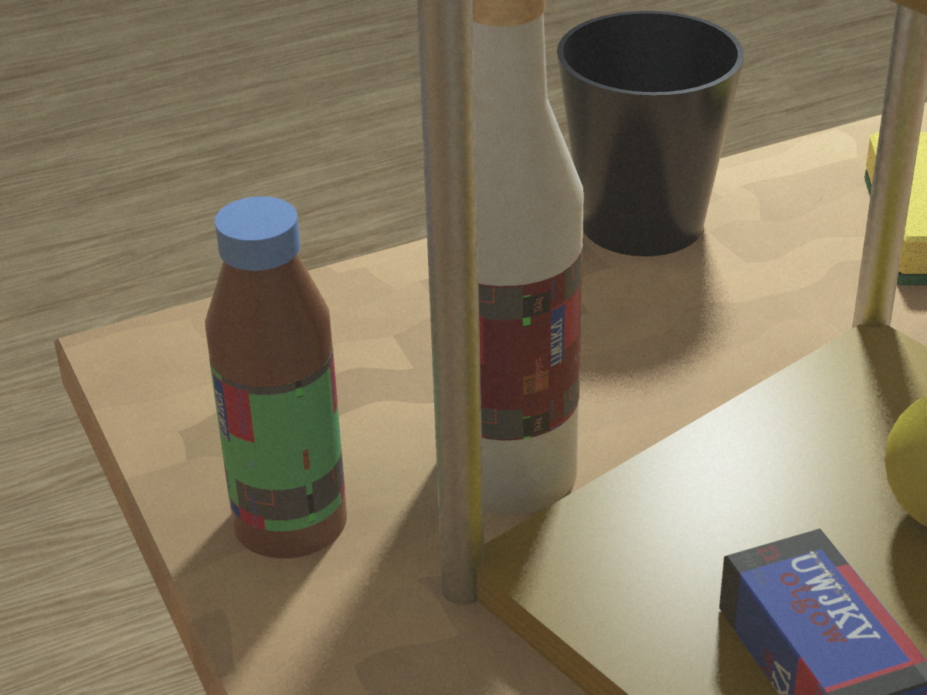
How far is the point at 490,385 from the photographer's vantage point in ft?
2.178

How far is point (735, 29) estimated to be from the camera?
2.444 meters

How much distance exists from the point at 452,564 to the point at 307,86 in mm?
1754

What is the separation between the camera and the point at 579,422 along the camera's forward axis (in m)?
0.751

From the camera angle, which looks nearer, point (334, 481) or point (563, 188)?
point (563, 188)

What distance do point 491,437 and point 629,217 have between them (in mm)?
203

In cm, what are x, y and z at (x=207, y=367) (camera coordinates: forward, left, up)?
(79.0, 11.9, -1.0)

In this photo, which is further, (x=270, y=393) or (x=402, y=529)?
(x=402, y=529)

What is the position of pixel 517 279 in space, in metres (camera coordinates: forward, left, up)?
(0.634, -0.020, 0.025)

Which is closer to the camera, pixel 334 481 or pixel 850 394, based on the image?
pixel 334 481

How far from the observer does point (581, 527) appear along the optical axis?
0.670m

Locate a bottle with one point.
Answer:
(524, 266)

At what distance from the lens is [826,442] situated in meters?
0.709

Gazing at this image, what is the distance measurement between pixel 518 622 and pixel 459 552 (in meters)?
0.035

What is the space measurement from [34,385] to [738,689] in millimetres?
1322

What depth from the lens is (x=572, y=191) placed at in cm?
63.2

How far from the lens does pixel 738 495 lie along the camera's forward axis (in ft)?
2.242

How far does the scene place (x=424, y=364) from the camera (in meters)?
0.788
